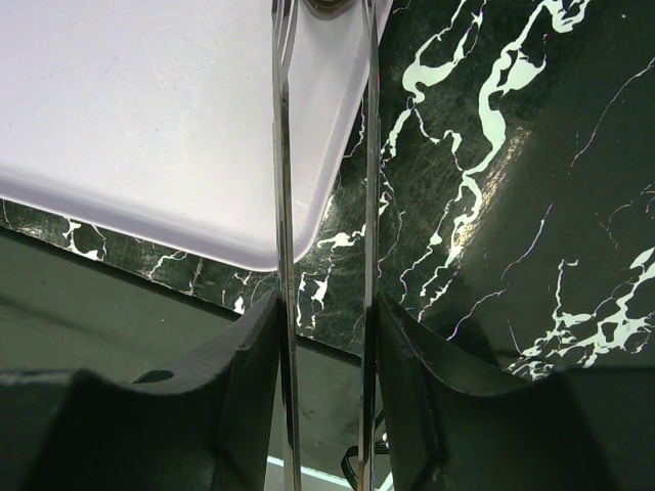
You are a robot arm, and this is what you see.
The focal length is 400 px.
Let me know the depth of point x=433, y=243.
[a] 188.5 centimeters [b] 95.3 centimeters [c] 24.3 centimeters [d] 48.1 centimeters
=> [c] 24.3 centimeters
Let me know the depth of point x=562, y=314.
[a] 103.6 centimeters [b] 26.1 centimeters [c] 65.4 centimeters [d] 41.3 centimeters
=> [b] 26.1 centimeters
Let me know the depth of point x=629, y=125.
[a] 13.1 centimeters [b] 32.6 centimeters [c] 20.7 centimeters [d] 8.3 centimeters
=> [c] 20.7 centimeters
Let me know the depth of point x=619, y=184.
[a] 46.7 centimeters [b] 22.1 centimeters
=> [b] 22.1 centimeters
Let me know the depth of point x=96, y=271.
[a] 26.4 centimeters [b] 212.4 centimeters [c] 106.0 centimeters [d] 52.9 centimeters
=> [a] 26.4 centimeters
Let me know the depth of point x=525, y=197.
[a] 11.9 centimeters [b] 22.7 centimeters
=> [b] 22.7 centimeters
